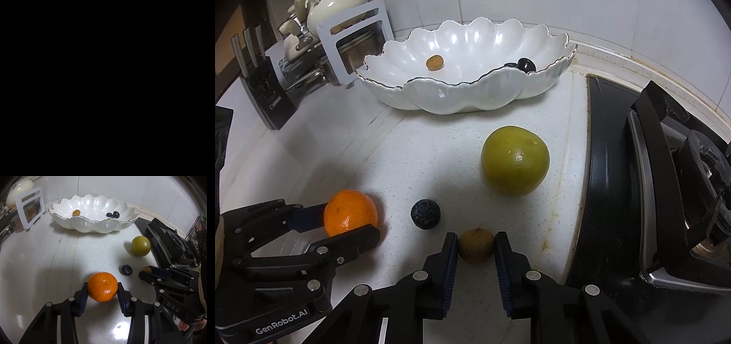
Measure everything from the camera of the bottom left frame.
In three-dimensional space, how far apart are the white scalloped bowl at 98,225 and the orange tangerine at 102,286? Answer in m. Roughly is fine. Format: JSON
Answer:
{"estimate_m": 0.11}
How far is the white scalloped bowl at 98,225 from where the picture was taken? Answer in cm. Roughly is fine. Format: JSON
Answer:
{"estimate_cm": 14}
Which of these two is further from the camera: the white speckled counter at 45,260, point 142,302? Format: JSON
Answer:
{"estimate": "white speckled counter at 45,260"}
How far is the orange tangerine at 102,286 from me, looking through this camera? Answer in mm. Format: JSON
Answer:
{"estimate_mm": 96}
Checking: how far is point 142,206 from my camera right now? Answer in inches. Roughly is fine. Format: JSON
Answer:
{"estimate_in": 13}
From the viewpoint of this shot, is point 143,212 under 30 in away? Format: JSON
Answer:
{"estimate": true}
